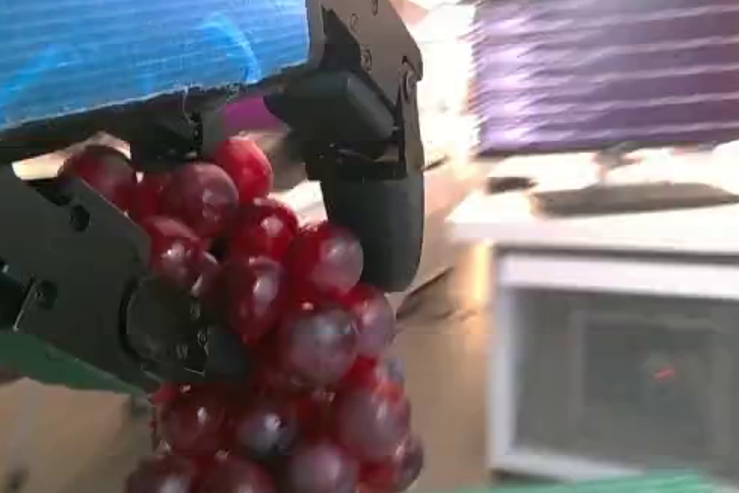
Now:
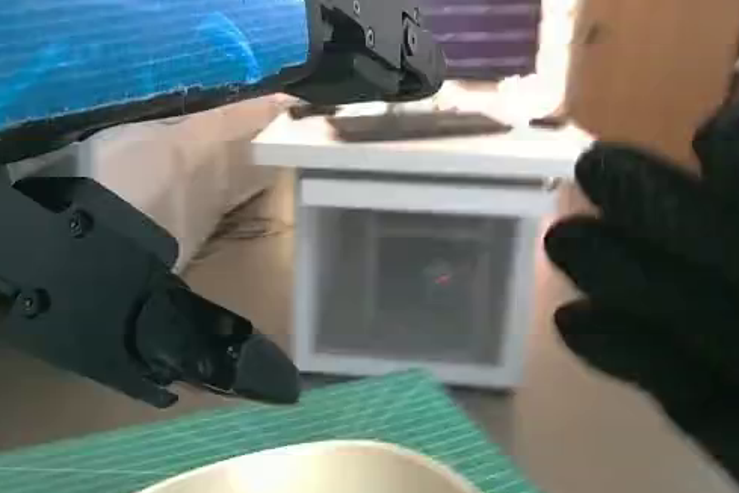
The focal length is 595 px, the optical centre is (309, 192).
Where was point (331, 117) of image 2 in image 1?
[531, 191]
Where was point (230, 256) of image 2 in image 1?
[416, 338]
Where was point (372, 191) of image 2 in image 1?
[581, 269]
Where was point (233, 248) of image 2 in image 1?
[421, 328]
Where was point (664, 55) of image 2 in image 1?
out of view
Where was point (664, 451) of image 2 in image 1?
out of view
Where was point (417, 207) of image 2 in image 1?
[636, 288]
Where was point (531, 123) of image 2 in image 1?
out of view
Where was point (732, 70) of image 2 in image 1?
out of view
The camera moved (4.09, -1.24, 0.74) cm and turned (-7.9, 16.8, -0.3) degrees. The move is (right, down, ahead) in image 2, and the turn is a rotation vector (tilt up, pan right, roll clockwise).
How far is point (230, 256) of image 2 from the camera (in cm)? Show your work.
Match in image 1: (416, 338)
Lens distortion: small
Corrected for the turn = (416, 338) rotated by (7.9, -16.8, 0.3) degrees = (239, 252)
Parallax in x = 239 − 230 = 9 px, too small to triangulate
Estimated depth ≈ 280.2 cm
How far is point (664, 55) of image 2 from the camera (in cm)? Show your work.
Match in image 1: out of view, so can't triangulate
Estimated depth ≈ 364.5 cm
